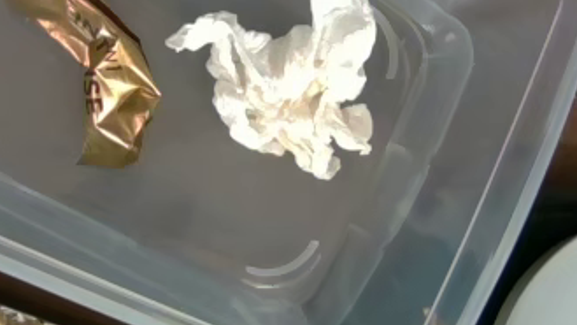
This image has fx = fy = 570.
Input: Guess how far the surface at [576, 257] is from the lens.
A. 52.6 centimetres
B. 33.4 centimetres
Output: B.
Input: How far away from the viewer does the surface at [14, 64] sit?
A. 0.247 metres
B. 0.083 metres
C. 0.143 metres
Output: A.
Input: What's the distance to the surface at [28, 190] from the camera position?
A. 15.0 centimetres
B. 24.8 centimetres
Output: B.
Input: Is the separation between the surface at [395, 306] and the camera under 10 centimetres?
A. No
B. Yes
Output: A.
